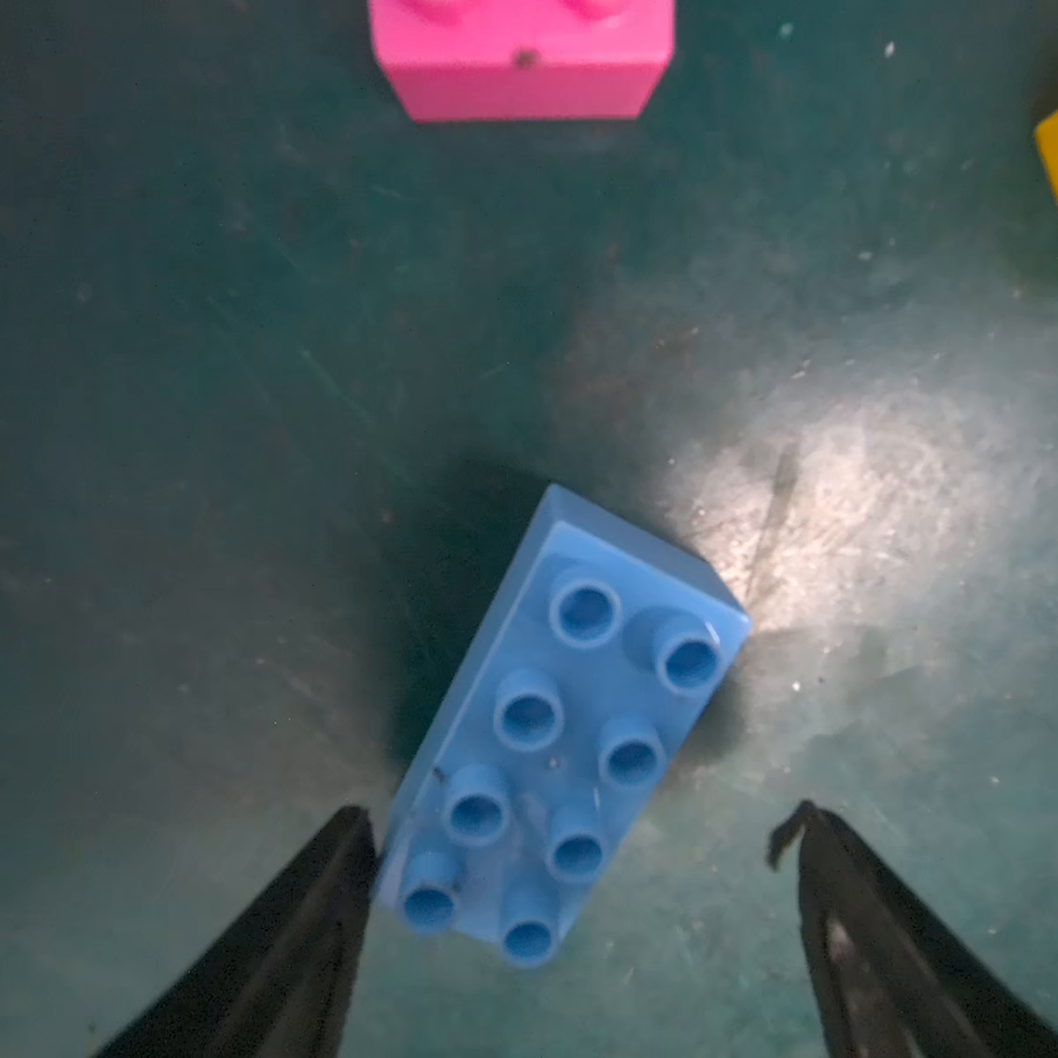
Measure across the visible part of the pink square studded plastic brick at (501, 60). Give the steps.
Physical size ≈ 3.1 cm
Endpoints: (378, 60), (668, 60)
Apparent size = 668 − 378 = 290 px
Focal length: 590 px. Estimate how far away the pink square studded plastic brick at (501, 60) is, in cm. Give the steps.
Distance from the camera = focal length × physical size ÷ apparent size = 590 × 3.1 ÷ 290 = 6.3 cm
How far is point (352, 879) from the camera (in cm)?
8.7
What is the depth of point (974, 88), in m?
0.08
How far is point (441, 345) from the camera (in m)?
0.08
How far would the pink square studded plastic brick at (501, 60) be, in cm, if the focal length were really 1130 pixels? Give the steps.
Distance from the camera = focal length × physical size ÷ apparent size = 1130 × 3.1 ÷ 290 = 12.1 cm
